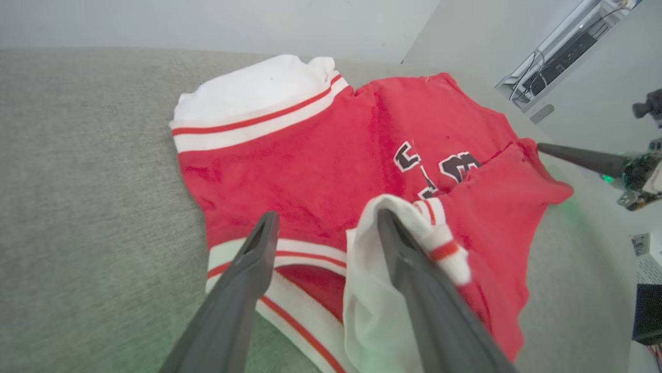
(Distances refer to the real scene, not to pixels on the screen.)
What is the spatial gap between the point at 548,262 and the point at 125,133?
424mm

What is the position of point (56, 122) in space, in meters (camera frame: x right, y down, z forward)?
(-0.196, -0.038, 0.171)

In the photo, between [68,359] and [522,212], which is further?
[522,212]

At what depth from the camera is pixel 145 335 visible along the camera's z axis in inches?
4.58

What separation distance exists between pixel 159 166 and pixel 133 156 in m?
0.02

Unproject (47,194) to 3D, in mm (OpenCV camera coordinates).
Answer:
(-167, 11, 140)

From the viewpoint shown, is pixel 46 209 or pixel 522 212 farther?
pixel 522 212

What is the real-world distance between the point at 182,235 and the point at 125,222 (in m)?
0.03

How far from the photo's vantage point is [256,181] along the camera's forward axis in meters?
0.18

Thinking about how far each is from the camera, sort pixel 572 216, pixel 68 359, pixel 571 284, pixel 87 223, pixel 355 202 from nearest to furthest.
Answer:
pixel 68 359 < pixel 87 223 < pixel 355 202 < pixel 571 284 < pixel 572 216

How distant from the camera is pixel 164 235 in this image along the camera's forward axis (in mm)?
148

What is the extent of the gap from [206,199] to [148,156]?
57mm

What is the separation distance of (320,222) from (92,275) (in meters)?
0.13

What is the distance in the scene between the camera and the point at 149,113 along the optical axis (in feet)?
0.66

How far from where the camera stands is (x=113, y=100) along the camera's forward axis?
19.9 cm

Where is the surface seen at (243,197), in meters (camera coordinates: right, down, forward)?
(-0.060, 0.015, 0.177)

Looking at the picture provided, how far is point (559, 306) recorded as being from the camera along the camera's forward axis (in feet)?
0.78

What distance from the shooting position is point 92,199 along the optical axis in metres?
0.15

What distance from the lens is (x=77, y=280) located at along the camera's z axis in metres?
0.12

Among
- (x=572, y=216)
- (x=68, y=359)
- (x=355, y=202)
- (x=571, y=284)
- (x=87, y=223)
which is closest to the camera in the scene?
(x=68, y=359)

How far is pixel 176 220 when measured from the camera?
0.16 meters

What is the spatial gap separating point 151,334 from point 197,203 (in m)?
0.08

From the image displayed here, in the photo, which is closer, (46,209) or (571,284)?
(46,209)
